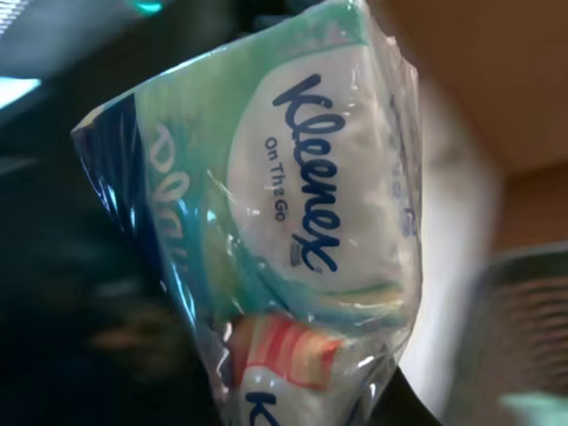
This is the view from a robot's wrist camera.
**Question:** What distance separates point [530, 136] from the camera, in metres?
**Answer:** 0.924 metres

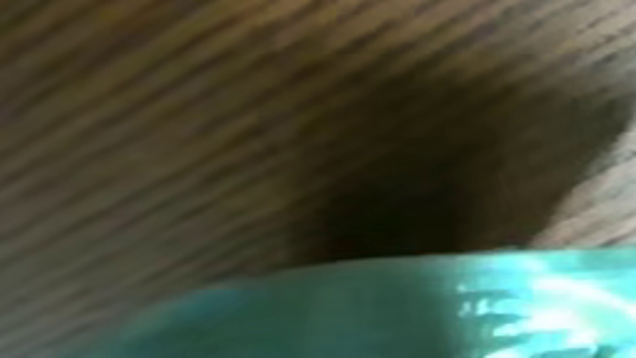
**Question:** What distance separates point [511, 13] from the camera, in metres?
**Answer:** 0.079 metres

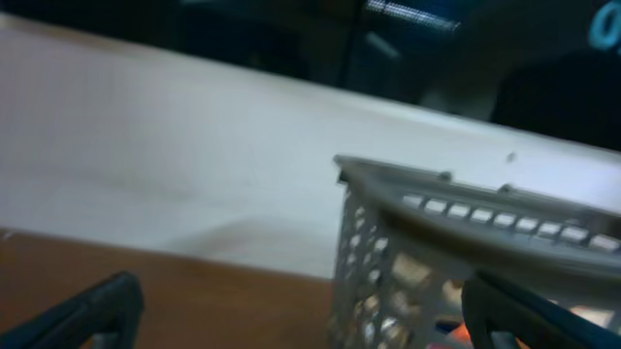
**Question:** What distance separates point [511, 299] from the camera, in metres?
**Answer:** 0.075 metres

